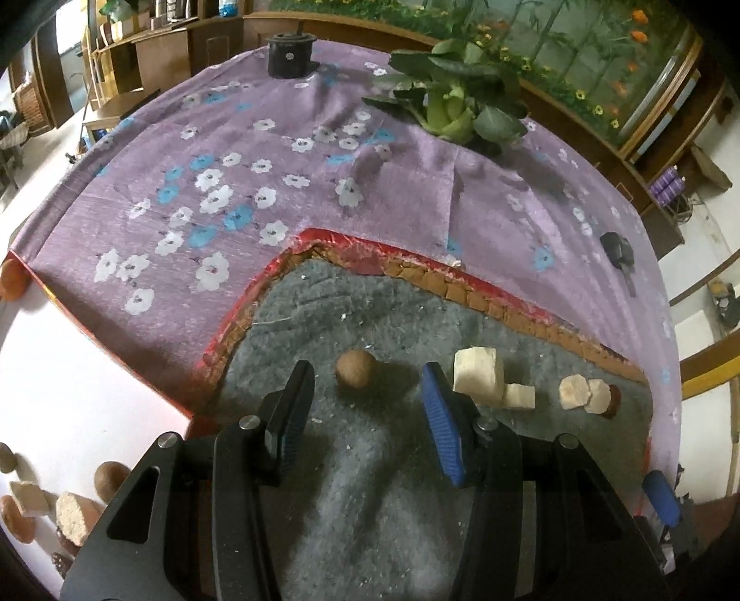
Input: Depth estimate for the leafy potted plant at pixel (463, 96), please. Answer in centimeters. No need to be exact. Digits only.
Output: 22
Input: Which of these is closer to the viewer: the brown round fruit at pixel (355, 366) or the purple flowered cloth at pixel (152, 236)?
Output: brown round fruit
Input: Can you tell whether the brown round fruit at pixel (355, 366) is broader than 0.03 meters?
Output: No
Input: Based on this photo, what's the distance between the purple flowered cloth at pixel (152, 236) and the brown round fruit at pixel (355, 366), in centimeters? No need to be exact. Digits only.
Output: 16
